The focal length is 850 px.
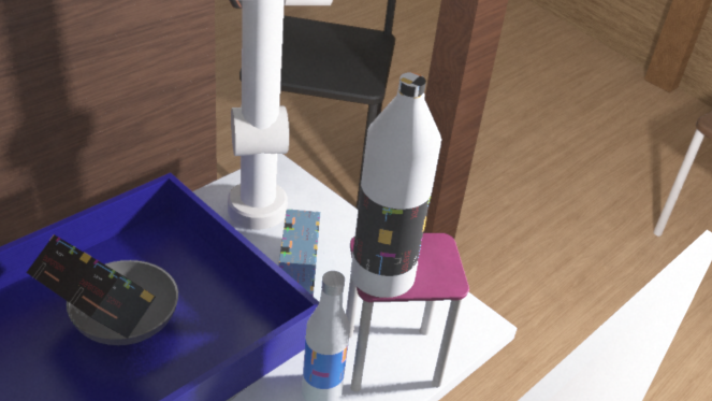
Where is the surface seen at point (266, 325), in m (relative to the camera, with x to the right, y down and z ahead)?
(-0.139, 0.194, 1.336)

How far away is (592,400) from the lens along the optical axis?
99.0cm

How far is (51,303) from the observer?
4.366 ft

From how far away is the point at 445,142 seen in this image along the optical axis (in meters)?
2.378

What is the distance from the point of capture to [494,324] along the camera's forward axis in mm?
1384

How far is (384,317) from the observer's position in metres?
1.374

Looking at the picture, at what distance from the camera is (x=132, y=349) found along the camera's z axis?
127.6 cm

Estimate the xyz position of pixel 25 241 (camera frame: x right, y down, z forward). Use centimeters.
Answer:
(-50.8, 6.3, 132.8)

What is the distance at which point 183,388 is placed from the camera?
114.4 centimetres

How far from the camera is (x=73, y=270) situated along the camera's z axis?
1.190 metres

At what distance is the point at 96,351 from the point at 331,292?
401 millimetres

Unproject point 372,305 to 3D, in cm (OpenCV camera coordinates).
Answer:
(2.2, 14.1, 114.1)

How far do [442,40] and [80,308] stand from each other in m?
1.361

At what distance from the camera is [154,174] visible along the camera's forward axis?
1793 millimetres

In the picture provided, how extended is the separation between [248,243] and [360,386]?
29.5cm
